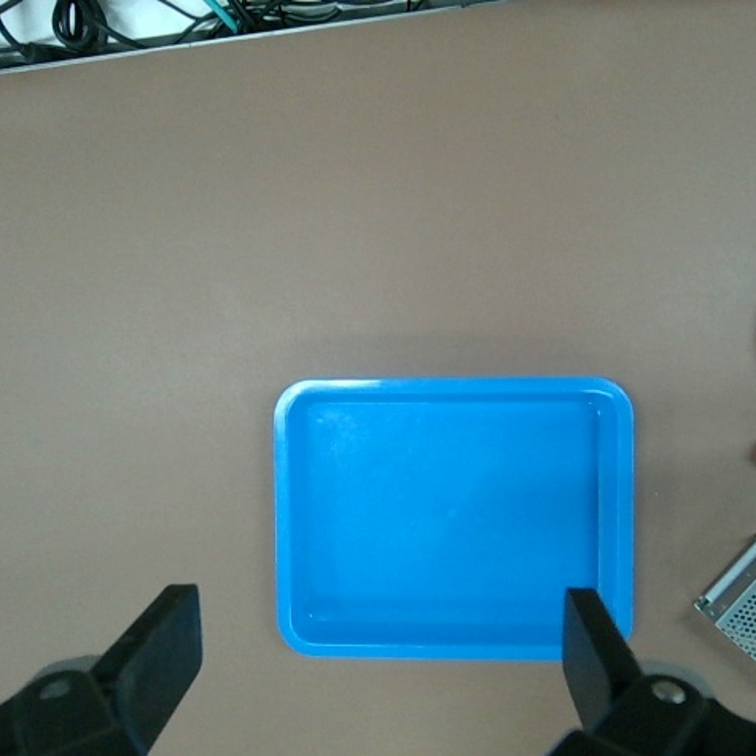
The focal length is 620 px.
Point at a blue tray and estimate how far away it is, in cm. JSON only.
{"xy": [444, 505], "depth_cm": 60.1}
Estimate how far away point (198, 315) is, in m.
0.607
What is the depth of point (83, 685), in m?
0.107
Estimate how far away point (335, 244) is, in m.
0.602
